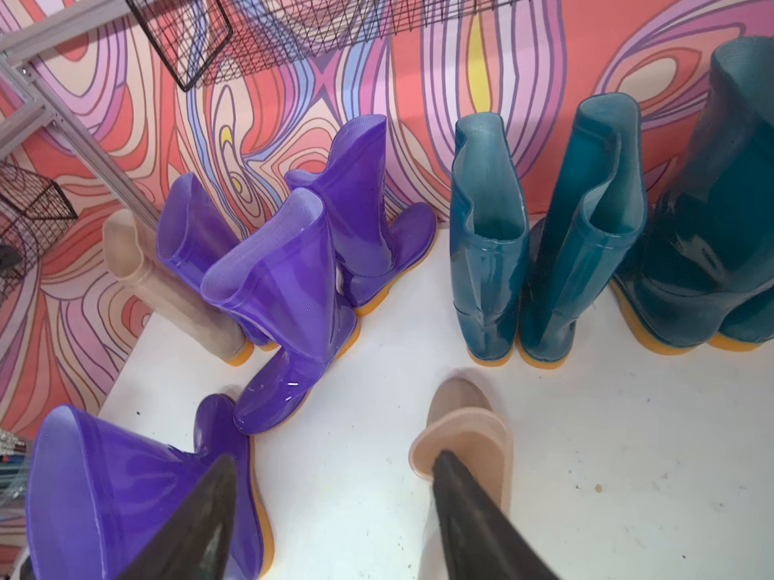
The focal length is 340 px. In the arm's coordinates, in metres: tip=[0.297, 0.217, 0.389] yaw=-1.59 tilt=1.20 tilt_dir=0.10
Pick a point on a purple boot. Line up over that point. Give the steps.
Purple boot: pixel (378, 251)
Going straight down, the gripper lands at: (440, 565)
Error right in the picture ~ -0.018 m
Error up in the picture ~ 0.334 m
Picture right, in the arm's axes = (cos(yaw), sin(yaw)) = (cos(-1.59), sin(-1.59)) = (-0.019, -1.000)
Picture up, in the arm's axes = (-sin(yaw), cos(yaw)) = (1.000, -0.019)
Move = error right * picture right + error up * picture up = -0.018 * (-0.019, -1.000) + 0.334 * (1.000, -0.019) = (0.334, 0.012) m
New position = tip + move = (0.297, 0.217) + (0.334, 0.012) = (0.631, 0.229) m
Distance to move = sqrt(0.334**2 + 0.012**2) = 0.334 m
Lined up to begin with (within 0.02 m)? 0.334 >= 0.02, so no
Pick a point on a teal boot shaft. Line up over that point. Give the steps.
Teal boot shaft: pixel (736, 237)
Going straight down, the gripper lands at: (440, 565)
Error right in the picture ~ 0.290 m
Error up in the picture ~ 0.189 m
Picture right, in the arm's axes = (cos(yaw), sin(yaw)) = (cos(-1.59), sin(-1.59)) = (-0.019, -1.000)
Picture up, in the arm's axes = (-sin(yaw), cos(yaw)) = (1.000, -0.019)
Move = error right * picture right + error up * picture up = 0.290 * (-0.019, -1.000) + 0.189 * (1.000, -0.019) = (0.183, -0.294) m
New position = tip + move = (0.297, 0.217) + (0.183, -0.294) = (0.480, -0.077) m
Distance to move = sqrt(0.183**2 + (-0.294)**2) = 0.346 m
Lined up to begin with (within 0.02 m)? 0.346 >= 0.02, so no
